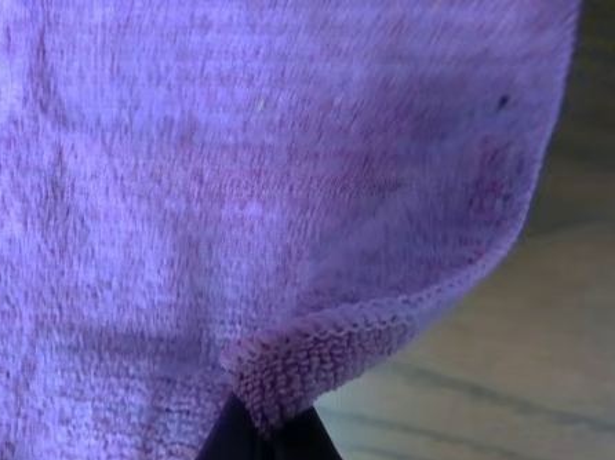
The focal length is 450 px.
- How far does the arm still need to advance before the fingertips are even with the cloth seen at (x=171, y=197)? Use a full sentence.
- The forward offset of the cloth seen at (x=171, y=197) from the gripper's fingertips along the gripper's pointing direction is 6.6 cm.
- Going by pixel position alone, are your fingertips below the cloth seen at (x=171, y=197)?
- Yes.
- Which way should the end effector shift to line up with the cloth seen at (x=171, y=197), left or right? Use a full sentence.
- To center on the cloth seen at (x=171, y=197), the arm must translate left.
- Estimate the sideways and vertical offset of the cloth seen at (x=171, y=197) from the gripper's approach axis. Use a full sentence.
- The gripper should go 2.9 cm to the left and 2.5 cm up.
